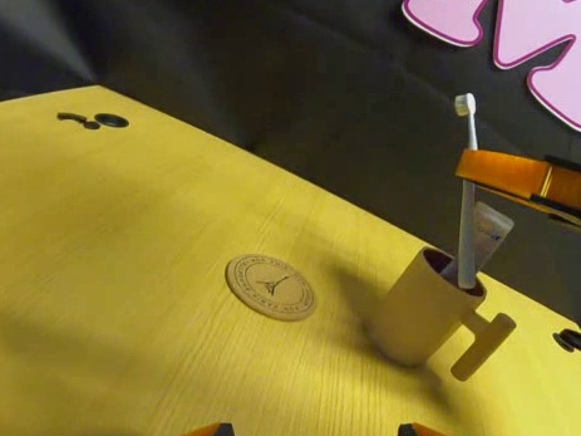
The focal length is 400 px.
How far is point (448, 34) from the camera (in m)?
0.463
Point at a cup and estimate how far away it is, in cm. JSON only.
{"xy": [424, 324], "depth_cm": 34.0}
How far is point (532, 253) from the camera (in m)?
0.671
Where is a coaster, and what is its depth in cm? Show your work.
Location: (271, 289)
Edges: (227, 265), (313, 308)
Size in pixels = sqrt((313 - 227)**2 + (308 - 265)**2) = 96 px
Actual size ~ 9.2 cm
Distance = focal length * actual size / size in pixels = 400 * 9.2 / 96 = 38.3 cm
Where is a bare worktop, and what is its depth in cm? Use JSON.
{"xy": [0, 293], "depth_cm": 19.7}
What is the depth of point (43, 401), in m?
0.161
